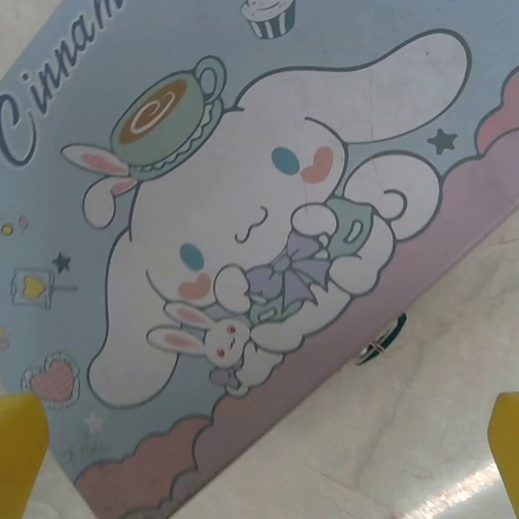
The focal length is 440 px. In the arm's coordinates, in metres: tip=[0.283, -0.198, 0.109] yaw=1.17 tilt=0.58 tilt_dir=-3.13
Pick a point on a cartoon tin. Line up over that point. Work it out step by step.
Cartoon tin: pixel (248, 147)
Where the gripper would land: (285, 395)
Error right in the image: about -0.008 m
Error up in the image: about 0.063 m
Image right, in the arm's axes = (cos(yaw), sin(yaw)) = (cos(1.17), sin(1.17)) = (0.390, 0.921)
Image up, in the arm's axes = (-sin(yaw), cos(yaw)) = (-0.921, 0.390)
Move = error right * image right + error up * image up = -0.008 * (0.390, 0.921) + 0.063 * (-0.921, 0.390) = (-0.061, 0.017) m
Target = tip + move = (0.283, -0.198) + (-0.061, 0.017) = (0.222, -0.181) m
Length of the move = sqrt((-0.061)^2 + 0.017^2) = 0.063 m
Lined up before moving (within 0.02 m)? 0.063 >= 0.02, so no
